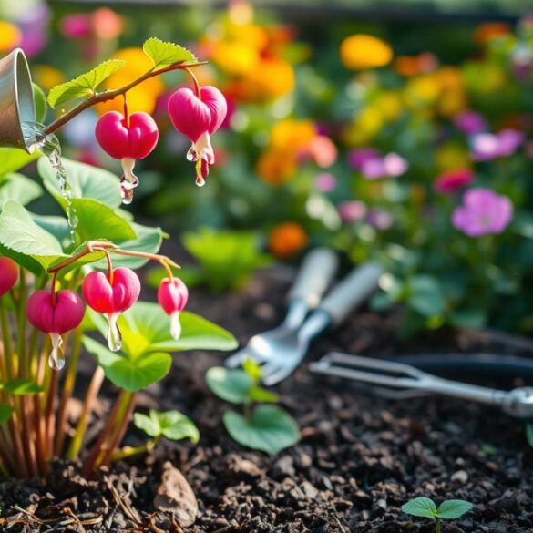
length (the green leaf near (158, 333)) - 4 inches.
camera range to the plant stem near (113, 94) - 32 inches.
